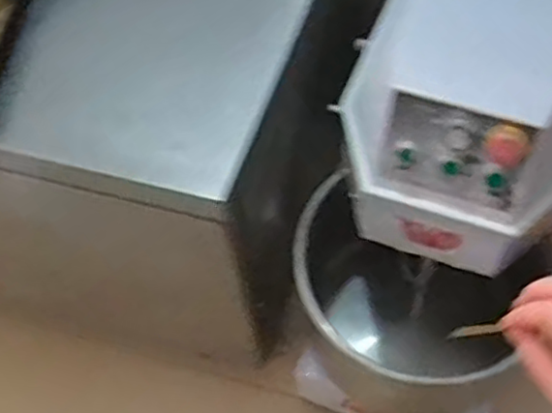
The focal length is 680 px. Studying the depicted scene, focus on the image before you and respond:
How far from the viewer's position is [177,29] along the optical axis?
0.988m

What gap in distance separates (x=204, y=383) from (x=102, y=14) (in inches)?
32.96

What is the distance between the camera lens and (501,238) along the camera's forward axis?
36.01 inches

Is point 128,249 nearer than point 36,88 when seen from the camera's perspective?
No

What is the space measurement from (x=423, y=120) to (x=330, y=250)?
0.526 m

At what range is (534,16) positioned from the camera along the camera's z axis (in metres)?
0.973

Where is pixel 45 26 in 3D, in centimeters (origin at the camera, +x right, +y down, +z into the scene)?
(-33.1, -26.0, 100.2)

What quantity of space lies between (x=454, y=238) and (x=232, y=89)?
0.379m

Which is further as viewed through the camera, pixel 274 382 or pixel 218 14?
pixel 274 382

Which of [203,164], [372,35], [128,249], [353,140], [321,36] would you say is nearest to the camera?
[203,164]

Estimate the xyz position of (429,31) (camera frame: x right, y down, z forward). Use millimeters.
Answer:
(243, -278, 1049)

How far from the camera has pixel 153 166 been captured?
894 mm

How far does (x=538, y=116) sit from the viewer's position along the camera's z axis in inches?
37.63

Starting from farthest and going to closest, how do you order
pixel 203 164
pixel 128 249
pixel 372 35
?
pixel 128 249 > pixel 372 35 > pixel 203 164

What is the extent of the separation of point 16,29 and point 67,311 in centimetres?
64.3

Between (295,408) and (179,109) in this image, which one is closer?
(179,109)

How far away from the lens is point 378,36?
43.12 inches

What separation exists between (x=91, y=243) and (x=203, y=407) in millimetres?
479

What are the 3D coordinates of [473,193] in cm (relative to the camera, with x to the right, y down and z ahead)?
(26.2, -1.7, 88.3)

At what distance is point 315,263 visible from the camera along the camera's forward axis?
4.439ft

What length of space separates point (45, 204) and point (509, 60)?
793 millimetres

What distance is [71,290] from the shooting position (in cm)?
137.5

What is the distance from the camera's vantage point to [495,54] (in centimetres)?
99.0
